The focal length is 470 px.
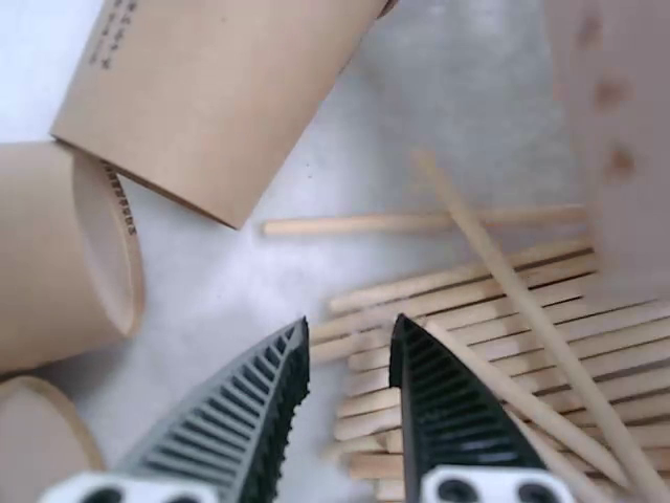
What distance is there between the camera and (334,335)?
5.80 inches

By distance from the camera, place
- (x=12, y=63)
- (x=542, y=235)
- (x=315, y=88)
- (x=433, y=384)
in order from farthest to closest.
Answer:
1. (x=12, y=63)
2. (x=542, y=235)
3. (x=315, y=88)
4. (x=433, y=384)

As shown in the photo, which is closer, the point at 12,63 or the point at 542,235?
the point at 542,235

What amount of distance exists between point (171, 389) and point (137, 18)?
0.104m

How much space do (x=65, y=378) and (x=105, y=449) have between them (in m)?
0.026

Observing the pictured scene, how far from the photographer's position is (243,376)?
0.341 ft

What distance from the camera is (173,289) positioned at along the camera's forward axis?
15.7 centimetres

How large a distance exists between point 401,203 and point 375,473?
84 mm

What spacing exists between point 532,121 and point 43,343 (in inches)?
6.45

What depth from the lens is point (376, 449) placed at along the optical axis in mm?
138

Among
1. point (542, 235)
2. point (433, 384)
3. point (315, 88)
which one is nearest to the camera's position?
point (433, 384)

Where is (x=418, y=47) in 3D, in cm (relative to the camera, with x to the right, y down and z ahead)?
(3.1, -7.6, 17.8)

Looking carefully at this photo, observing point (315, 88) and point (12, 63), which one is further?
point (12, 63)

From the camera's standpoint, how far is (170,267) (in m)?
0.159

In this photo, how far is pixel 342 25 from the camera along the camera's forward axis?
11.8cm

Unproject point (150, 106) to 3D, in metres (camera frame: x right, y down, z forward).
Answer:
(-0.043, -0.033, 0.109)

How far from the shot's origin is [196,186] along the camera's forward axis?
4.58 inches

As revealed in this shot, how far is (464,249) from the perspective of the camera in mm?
154

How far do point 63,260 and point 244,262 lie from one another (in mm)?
58

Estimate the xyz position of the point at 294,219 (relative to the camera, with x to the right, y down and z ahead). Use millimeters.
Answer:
(-14, -11, 160)

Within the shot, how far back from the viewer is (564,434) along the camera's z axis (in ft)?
0.445

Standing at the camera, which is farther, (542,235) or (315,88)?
(542,235)

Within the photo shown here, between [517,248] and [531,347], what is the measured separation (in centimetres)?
3.1
